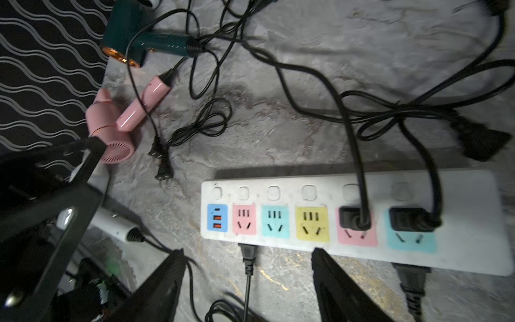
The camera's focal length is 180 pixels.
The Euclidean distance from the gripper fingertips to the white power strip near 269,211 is 5 in.
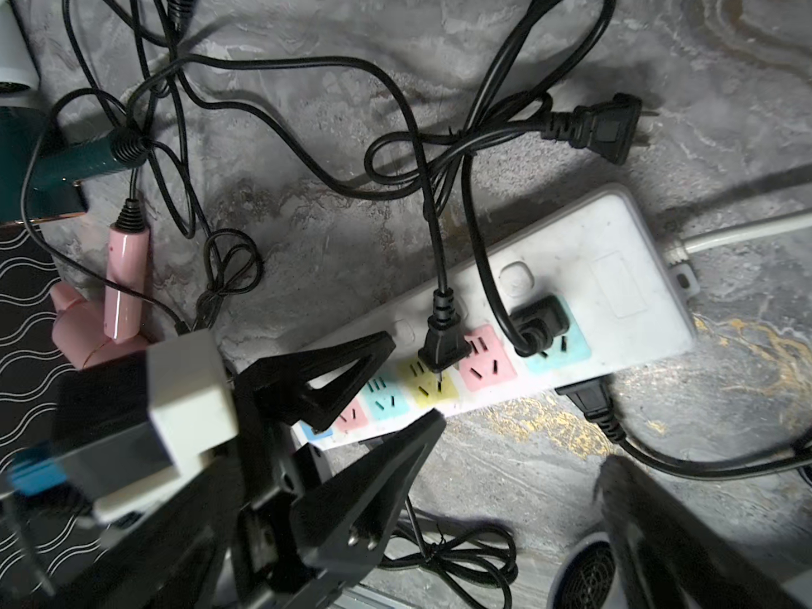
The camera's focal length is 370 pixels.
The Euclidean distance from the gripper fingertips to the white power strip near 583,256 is 5 in.
